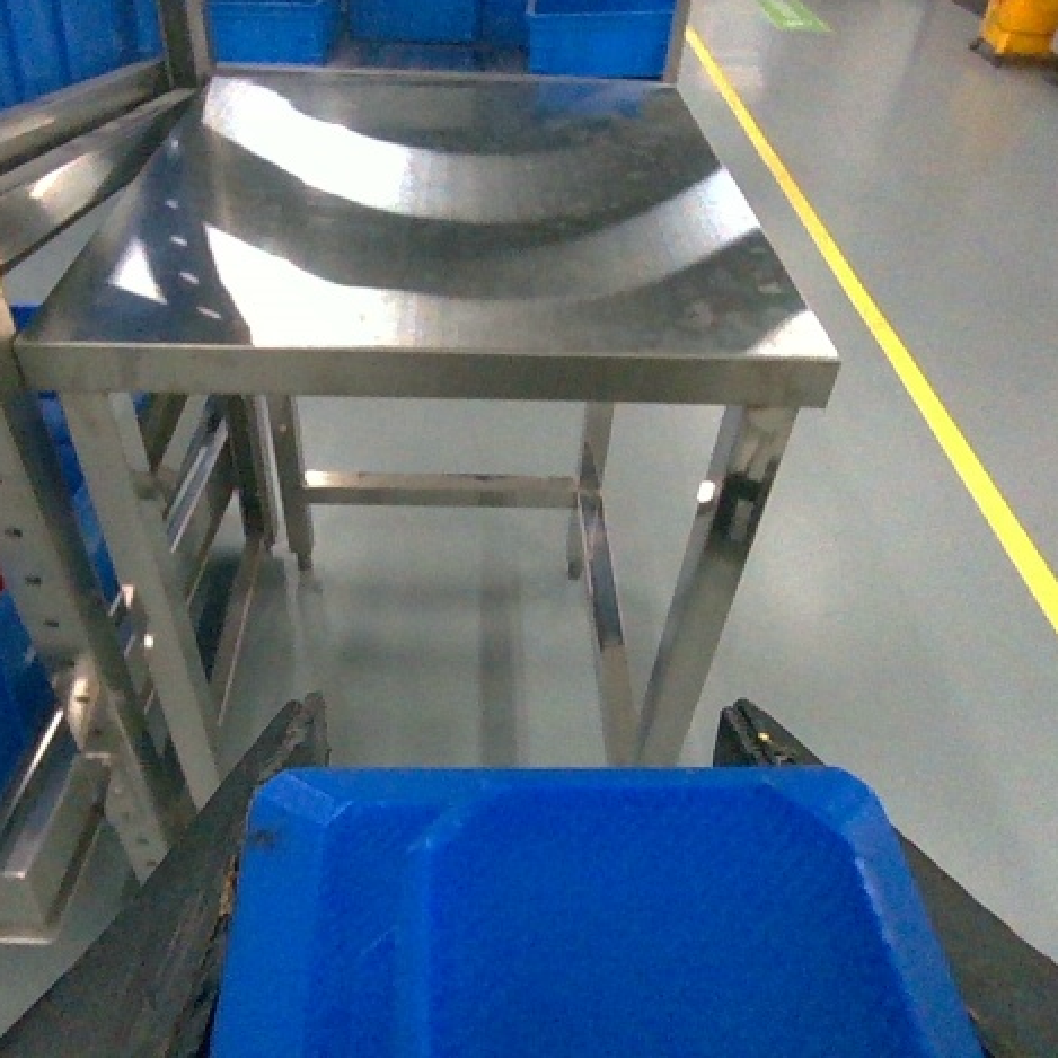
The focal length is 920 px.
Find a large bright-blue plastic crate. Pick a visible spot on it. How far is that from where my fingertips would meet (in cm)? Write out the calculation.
Where the fingertips would meet: at (523, 745), depth ≈ 10.0 cm
Large bright-blue plastic crate: at (709, 912), depth ≈ 6.4 cm
Ahead = object depth − fingertip depth = 6.4 − 10.0 = -3.6 cm
Right of the fingertips ≈ 1.0 cm
Down from the fingertips ≈ 0.4 cm
Distance = √(ahead² + right² + down²) = √((-3.6)² + 1.0² + 0.4²) = 3.8 cm
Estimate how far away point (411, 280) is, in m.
0.67
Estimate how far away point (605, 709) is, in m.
1.12
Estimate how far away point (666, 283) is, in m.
0.67
